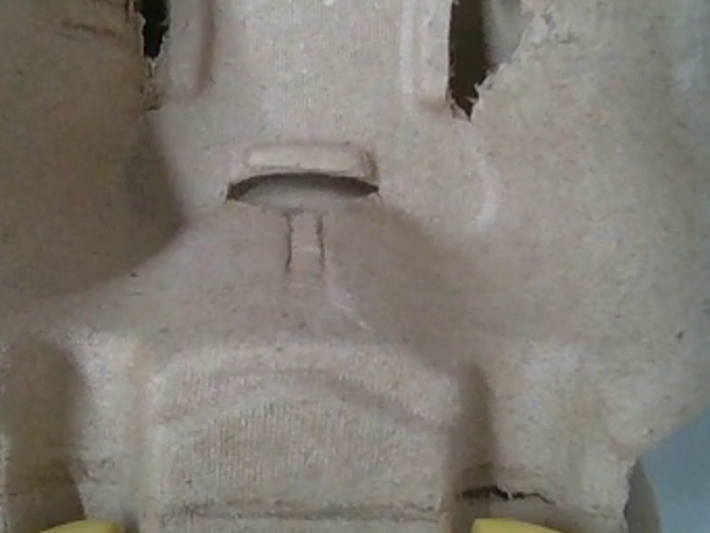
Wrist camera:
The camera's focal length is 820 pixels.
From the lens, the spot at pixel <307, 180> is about 10.5 centimetres away.
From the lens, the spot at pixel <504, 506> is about 9.0 centimetres away.
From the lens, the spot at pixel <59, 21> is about 8.6 centimetres away.
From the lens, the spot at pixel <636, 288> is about 8.8 centimetres away.
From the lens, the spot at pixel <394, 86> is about 10.4 centimetres away.
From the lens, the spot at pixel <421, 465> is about 8.1 centimetres away.
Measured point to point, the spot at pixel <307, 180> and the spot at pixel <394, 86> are 1.6 centimetres apart.
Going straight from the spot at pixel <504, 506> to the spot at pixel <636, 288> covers 2.7 centimetres.
